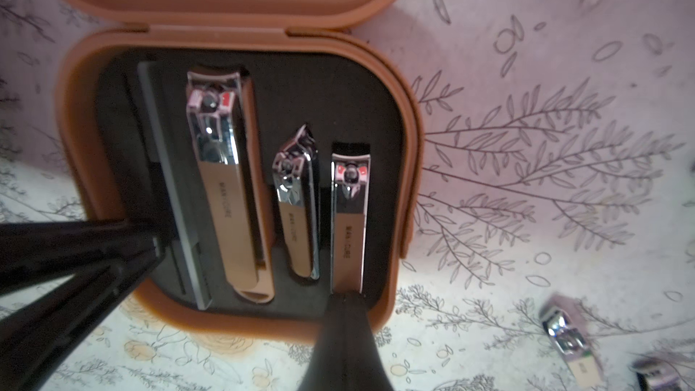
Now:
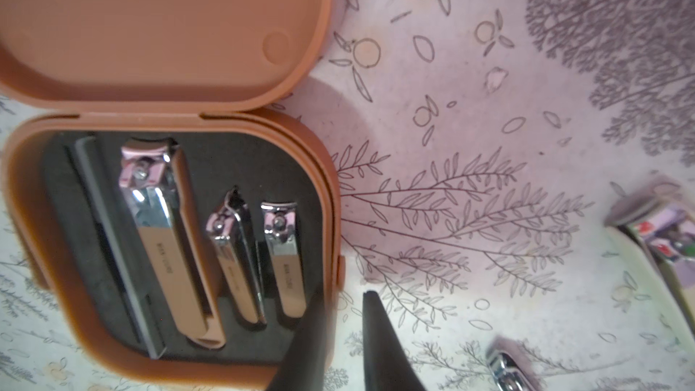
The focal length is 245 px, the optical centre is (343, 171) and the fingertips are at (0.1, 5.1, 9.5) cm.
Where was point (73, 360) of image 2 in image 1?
[110, 315]
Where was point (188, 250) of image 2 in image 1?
[249, 193]
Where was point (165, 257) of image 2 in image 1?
[225, 198]
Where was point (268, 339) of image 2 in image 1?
[319, 294]
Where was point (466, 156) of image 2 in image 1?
[548, 89]
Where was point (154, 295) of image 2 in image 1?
[205, 244]
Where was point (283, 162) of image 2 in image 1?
[364, 96]
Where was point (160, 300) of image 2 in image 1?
[211, 249]
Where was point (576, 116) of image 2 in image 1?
[680, 40]
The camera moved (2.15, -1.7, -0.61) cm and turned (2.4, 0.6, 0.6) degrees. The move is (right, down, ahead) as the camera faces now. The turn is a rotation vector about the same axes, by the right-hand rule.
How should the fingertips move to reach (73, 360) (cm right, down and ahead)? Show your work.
Same point in image 1: (110, 315)
Lens distortion: small
Without the rotation = (110, 315) rotated by (-2.4, -0.6, -0.6) degrees = (100, 333)
Parallax in x = 100 - 73 = 27 px
Pixels from centre = 100 - 343 = -243 px
Depth = (focal length * move right - pixels from centre * move ahead) / parallax = (245 * 2.15 - (-243) * (-0.61)) / 27 = (526.75 - 148.23) / 27 = 378.52 / 27 = 14.0 cm
Right of the camera ~ -15.5 cm
Down from the camera ~ 10.2 cm
Offset = (right, down, depth) - fingertips = (-15.5, 10.2, 14.0) - (0.1, 5.1, 9.5) = (-15.6, 5.1, 4.5) cm
If I closed now, would that point be between the fingertips? no
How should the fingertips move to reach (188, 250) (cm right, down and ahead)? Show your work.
Same point in image 1: (249, 193)
Lens distortion: small
Without the rotation = (249, 193) rotated by (-2.4, -0.6, -0.6) degrees = (246, 205)
Parallax in x = 246 - 188 = 58 px
Pixels from centre = 246 - 343 = -97 px
Depth = (focal length * move right - pixels from centre * move ahead) / parallax = (245 * 2.15 - (-97) * (-0.61)) / 58 = (526.75 - 59.17) / 58 = 467.58 / 58 = 8.1 cm
Right of the camera = (x - centre x) * depth / focal length = (188 - 343) * 8.1 / 245 = -5.1 cm
Down from the camera = (y - centre y) * depth / focal length = (250 - 171) * 8.1 / 245 = 2.6 cm
Offset = (right, down, depth) - fingertips = (-5.1, 2.6, 8.1) - (0.1, 5.1, 9.5) = (-5.2, -2.5, -1.4) cm
If I closed now, would that point be between the fingertips? no
